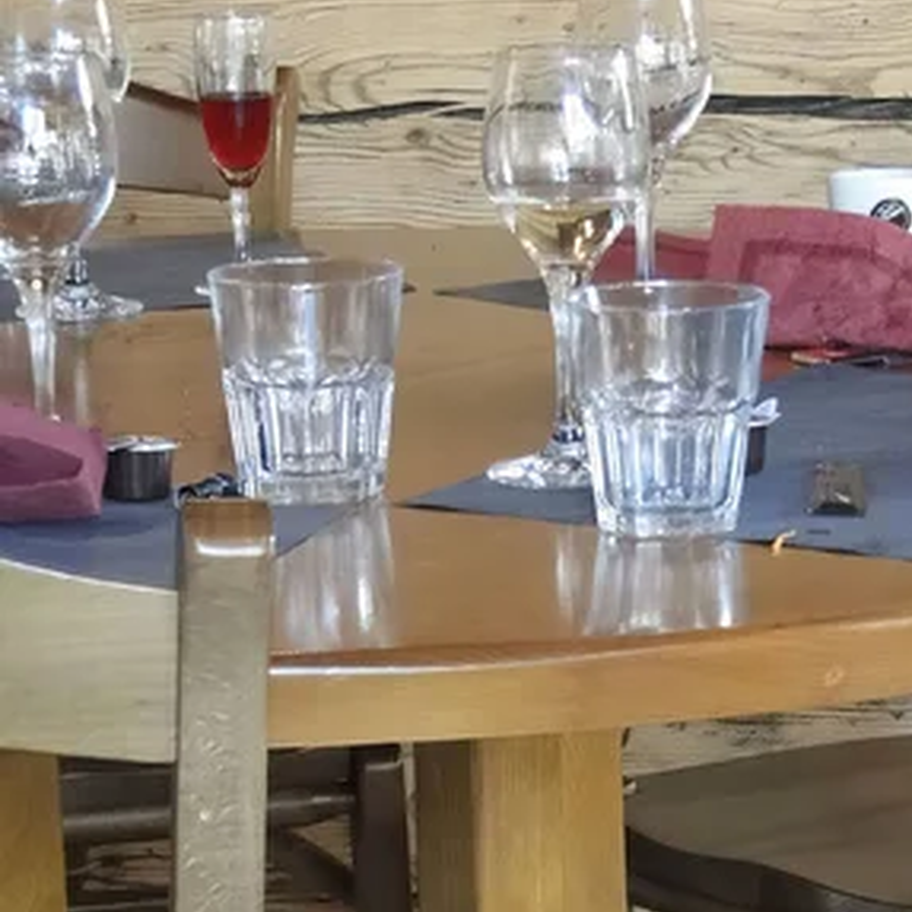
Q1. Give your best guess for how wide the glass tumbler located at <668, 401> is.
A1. 0.07 m

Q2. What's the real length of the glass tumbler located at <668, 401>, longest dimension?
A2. 0.10 m

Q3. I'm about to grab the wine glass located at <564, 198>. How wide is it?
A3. 0.07 m

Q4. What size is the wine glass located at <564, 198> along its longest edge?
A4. 0.19 m

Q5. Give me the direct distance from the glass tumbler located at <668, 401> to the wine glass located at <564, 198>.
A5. 0.22 m

